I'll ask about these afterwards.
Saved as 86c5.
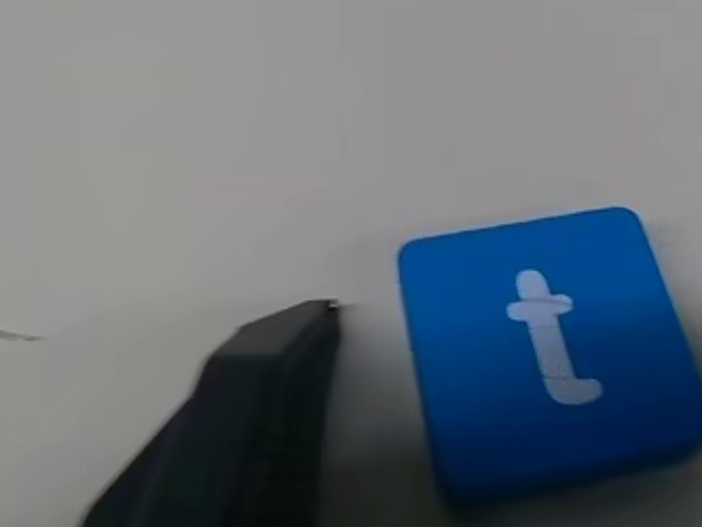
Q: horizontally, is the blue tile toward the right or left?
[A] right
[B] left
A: A
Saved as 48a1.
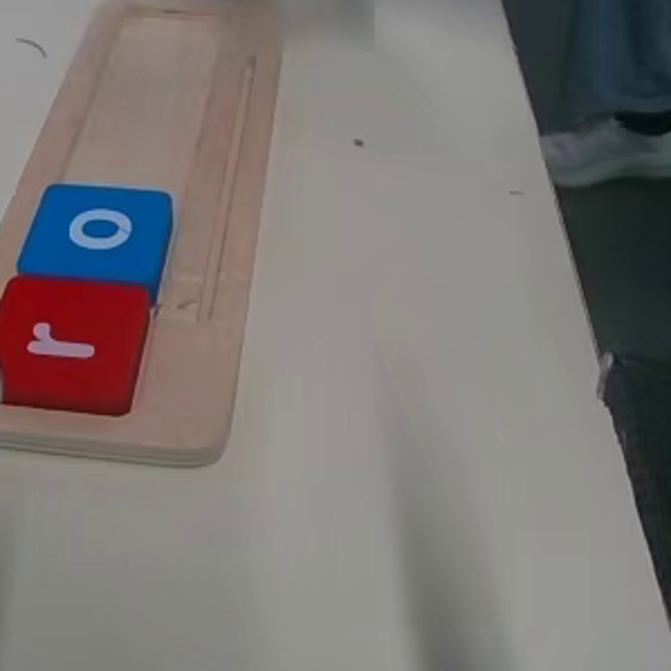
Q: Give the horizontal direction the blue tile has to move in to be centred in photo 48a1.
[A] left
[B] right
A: B
